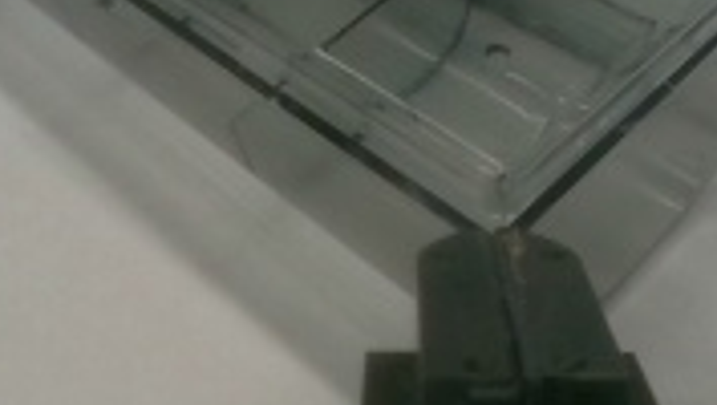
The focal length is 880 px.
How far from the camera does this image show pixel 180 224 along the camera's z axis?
0.571 ft

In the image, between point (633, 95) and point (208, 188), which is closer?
point (633, 95)

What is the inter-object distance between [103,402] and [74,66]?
88 mm

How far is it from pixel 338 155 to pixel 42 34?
0.414 ft

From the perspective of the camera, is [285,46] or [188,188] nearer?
[285,46]

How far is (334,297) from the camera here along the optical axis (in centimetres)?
15.8

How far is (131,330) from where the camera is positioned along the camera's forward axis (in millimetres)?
160

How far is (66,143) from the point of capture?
0.193m

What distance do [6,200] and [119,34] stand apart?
42 millimetres

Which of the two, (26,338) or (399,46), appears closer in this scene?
(26,338)

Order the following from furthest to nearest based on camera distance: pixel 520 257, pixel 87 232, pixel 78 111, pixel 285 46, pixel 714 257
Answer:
pixel 78 111
pixel 87 232
pixel 714 257
pixel 285 46
pixel 520 257

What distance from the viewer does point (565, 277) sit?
0.092 metres

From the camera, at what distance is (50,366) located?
0.159 metres

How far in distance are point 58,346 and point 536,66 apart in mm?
108

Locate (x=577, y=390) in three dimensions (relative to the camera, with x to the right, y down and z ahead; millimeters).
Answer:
(19, 16, 75)

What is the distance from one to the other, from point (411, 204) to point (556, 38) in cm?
8.9

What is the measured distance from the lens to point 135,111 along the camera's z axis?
195 mm

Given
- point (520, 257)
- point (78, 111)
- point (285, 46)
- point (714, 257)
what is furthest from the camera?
point (78, 111)

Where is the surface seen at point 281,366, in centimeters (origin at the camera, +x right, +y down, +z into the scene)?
(-1.3, 2.8, 15.1)

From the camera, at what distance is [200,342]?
157mm

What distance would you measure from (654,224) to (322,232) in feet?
0.199

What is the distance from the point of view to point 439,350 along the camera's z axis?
80 mm

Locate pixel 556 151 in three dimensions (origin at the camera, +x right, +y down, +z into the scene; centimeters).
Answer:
(2.1, -0.5, 9.3)
